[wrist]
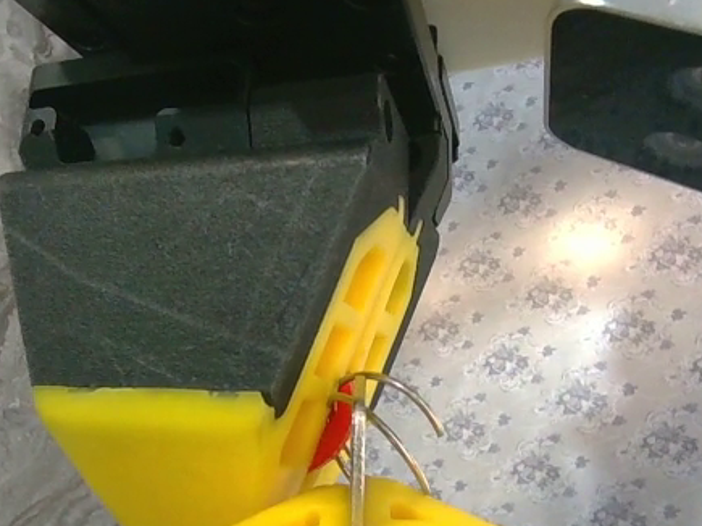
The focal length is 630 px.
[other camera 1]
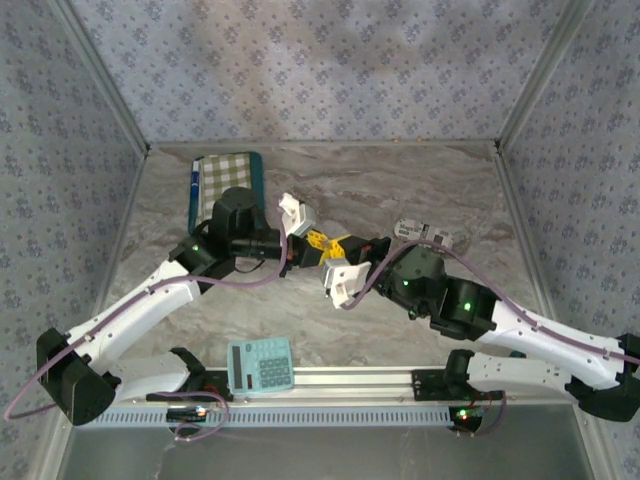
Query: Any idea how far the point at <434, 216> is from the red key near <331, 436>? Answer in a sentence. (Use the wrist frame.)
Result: The distance of the point at <434, 216> from the red key near <331, 436> is about 4.7 cm.
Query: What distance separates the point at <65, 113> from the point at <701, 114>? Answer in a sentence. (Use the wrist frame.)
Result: The direct distance between the point at <65, 113> and the point at <701, 114> works out to 9.8 cm.
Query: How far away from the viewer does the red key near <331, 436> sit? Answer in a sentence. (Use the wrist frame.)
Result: The red key near <331, 436> is at a depth of 9.9 cm.
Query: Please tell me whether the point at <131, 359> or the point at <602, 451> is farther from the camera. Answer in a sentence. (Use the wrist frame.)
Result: Given the point at <131, 359> and the point at <602, 451>, the farther one from the lens is the point at <602, 451>.
